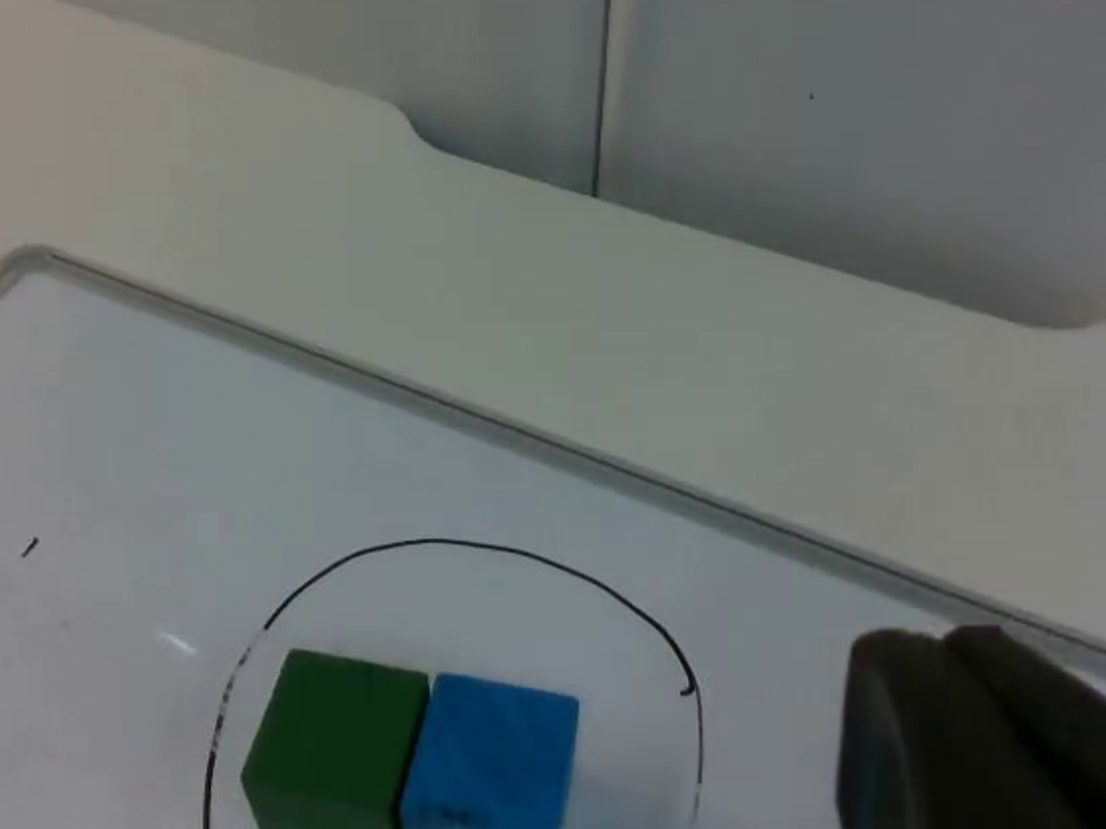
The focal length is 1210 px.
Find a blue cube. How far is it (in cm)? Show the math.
Position in the image: (494, 756)
Edge pixels: (416, 749), (569, 776)
Size in pixels = sqrt((569 - 416)**2 + (776 - 749)**2) = 155 px
Actual size ~ 4.9 cm
Depth = focal length * actual size / size in pixels = 1210 * 4.9 / 155 = 38.3 cm
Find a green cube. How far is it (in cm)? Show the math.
Position in the image: (325, 770)
Edge pixels: (258, 731), (407, 767)
Size in pixels = sqrt((407 - 258)**2 + (767 - 731)**2) = 153 px
Actual size ~ 5.0 cm
Depth = focal length * actual size / size in pixels = 1210 * 5.0 / 153 = 39.5 cm
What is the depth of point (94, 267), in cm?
63.1
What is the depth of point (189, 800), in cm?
43.5
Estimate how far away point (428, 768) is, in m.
0.38
